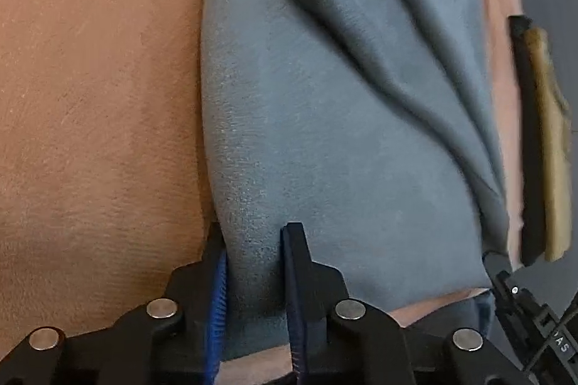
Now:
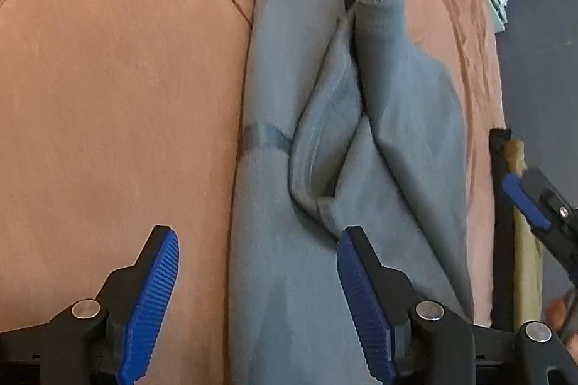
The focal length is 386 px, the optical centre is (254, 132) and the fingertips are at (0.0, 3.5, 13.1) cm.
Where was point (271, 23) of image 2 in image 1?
out of view
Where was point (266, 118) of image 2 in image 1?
out of view
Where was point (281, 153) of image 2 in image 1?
out of view
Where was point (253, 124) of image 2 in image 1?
out of view
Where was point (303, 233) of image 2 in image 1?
[296, 21]
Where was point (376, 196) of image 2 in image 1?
[385, 8]
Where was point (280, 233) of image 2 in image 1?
[265, 14]
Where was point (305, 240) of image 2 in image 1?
[298, 27]
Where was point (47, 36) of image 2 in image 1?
out of view
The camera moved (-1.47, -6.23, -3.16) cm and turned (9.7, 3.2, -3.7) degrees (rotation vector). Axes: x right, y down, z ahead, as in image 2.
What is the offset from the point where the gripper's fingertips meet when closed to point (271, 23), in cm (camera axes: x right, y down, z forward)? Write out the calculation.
Same point in image 1: out of view, so can't triangulate
Estimated depth ≈ 20.9 cm
Right of the camera ≈ 1.0 cm
Down from the camera ≈ -6.1 cm
Offset = (right, down, depth) - fingertips = (1.0, -6.1, 20.9) - (0.0, 3.5, 13.1) = (1.0, -9.6, 7.8) cm
Between the fingers? no
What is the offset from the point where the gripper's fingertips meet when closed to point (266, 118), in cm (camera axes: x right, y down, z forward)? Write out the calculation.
Same point in image 1: out of view, so can't triangulate
Estimated depth ≈ 18.5 cm
Right of the camera = (x - centre x) * depth / focal length = (266 - 254) * 18.5 / 386 = 0.6 cm
Down from the camera = (y - centre y) * depth / focal length = (118 - 132) * 18.5 / 386 = -0.7 cm
Offset = (right, down, depth) - fingertips = (0.6, -0.7, 18.5) - (0.0, 3.5, 13.1) = (0.6, -4.2, 5.4) cm
Between the fingers? no
